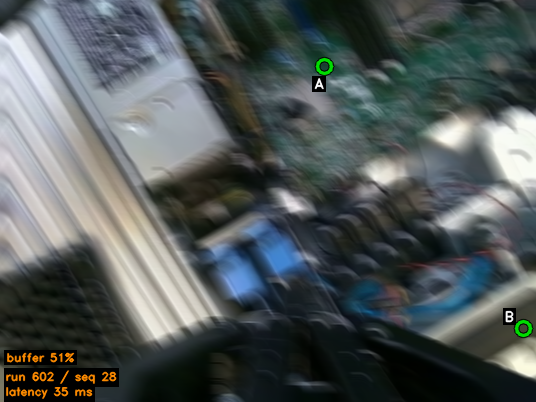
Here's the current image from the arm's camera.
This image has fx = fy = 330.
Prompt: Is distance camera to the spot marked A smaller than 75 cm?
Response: yes

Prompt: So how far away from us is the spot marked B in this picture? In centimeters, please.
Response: The estimated depth of the spot marked B from the camera is 22.8 cm.

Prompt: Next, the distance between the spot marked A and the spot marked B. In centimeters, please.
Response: From the spot marked A to the spot marked B it is 29.4 cm.

